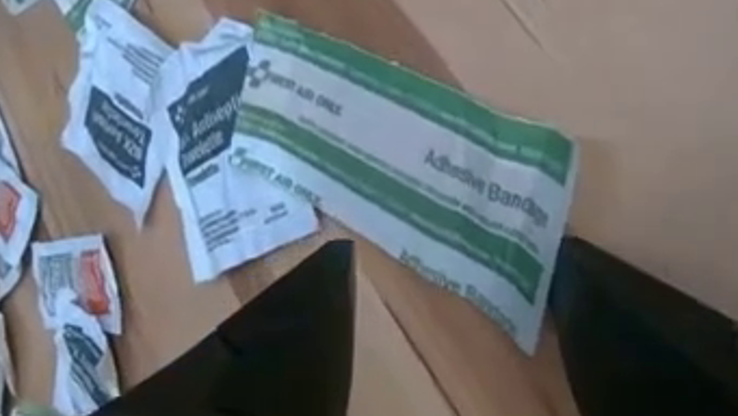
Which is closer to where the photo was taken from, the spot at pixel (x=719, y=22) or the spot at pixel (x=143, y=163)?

Looks like the spot at pixel (x=719, y=22).

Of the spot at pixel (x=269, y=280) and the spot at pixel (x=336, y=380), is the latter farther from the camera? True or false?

False.

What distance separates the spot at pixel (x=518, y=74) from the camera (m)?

I'd estimate 0.113 m.

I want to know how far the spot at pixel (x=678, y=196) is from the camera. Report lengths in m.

About 0.098 m.

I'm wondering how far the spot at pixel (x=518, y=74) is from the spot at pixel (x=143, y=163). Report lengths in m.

It comes to 0.124 m.

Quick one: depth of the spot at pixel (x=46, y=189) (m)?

0.254 m, roughly.

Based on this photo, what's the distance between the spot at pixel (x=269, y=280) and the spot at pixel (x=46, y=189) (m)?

0.126 m

